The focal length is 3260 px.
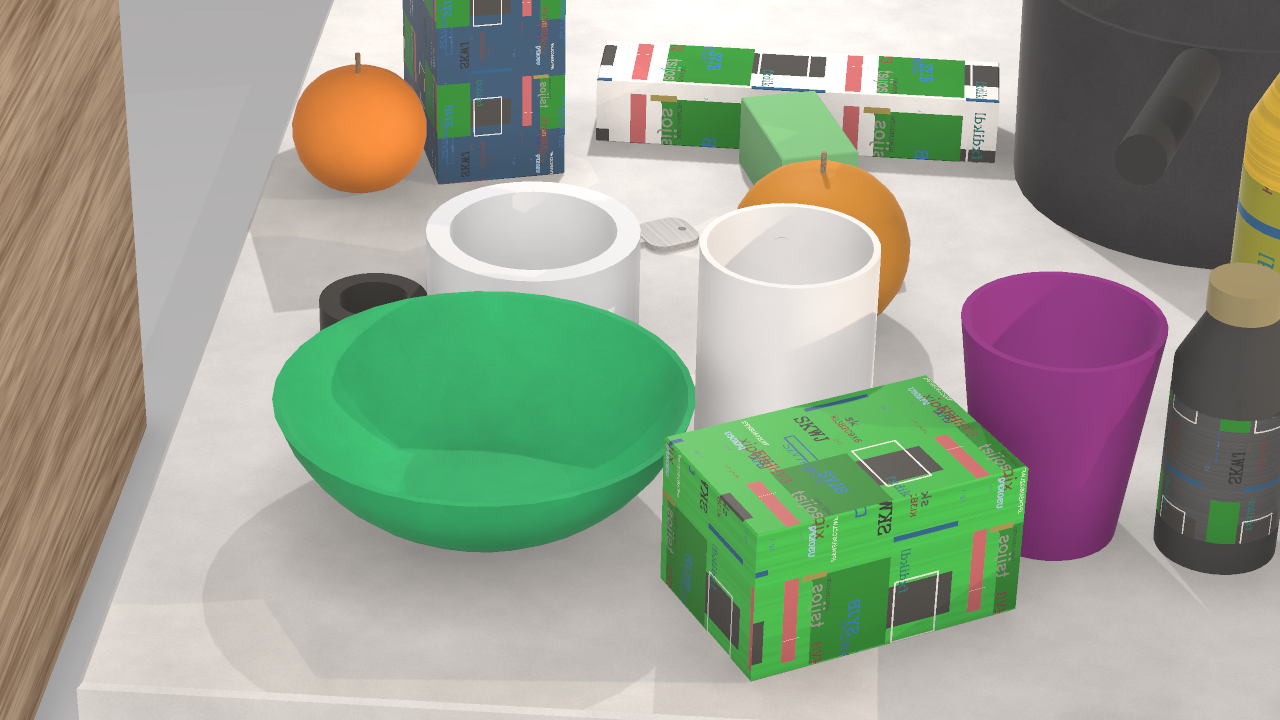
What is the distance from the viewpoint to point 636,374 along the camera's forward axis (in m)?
1.39

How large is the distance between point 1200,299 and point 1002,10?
13.22 inches

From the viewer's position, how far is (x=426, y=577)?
4.308 feet

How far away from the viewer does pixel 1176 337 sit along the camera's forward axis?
1496mm

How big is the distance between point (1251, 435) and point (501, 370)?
0.33 m

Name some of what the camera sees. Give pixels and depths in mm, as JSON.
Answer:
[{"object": "box", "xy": [847, 85], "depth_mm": 1640}, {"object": "bottle", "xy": [1224, 430], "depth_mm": 1292}]

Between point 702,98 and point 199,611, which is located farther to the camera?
point 702,98

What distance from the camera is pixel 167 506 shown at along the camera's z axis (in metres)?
1.35

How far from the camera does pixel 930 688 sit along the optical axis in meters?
1.25

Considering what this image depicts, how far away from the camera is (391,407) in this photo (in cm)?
139.6

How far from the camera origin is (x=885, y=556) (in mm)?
1255

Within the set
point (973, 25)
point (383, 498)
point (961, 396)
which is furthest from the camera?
point (973, 25)

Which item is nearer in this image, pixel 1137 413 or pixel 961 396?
pixel 1137 413

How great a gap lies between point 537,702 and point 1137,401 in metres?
0.27

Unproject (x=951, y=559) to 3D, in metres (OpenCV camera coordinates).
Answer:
(0.122, 0.078, 1.272)

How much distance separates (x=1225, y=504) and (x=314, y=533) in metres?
0.37

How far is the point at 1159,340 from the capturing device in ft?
4.25

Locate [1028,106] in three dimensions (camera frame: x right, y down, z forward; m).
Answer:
(0.190, -0.124, 1.593)
